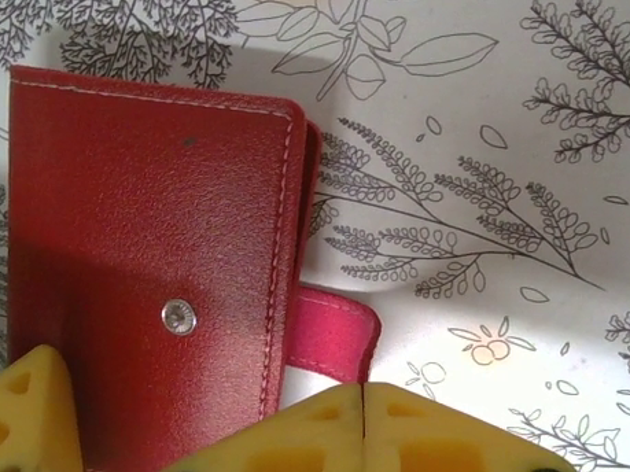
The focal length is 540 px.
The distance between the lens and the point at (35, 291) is 136 mm.
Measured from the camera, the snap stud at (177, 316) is 127 mm away.
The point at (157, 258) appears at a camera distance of 124 mm.
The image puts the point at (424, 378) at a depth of 131 mm.
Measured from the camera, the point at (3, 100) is 146 mm away.
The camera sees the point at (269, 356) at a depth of 124 mm.
